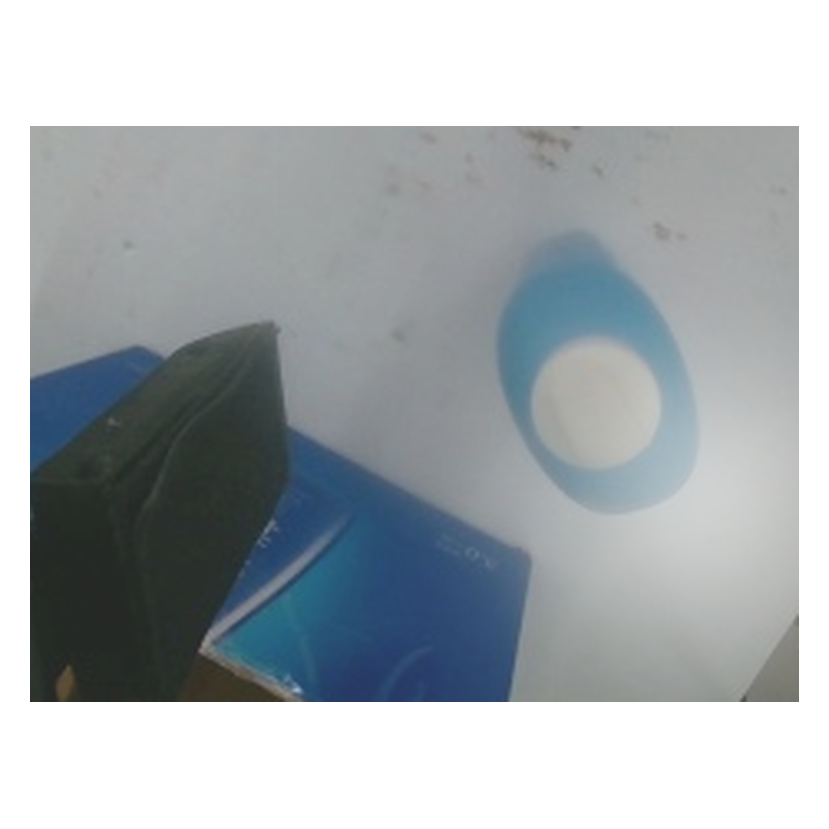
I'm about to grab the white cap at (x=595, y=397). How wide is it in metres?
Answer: 0.032
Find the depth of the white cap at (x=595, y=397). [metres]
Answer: 0.176
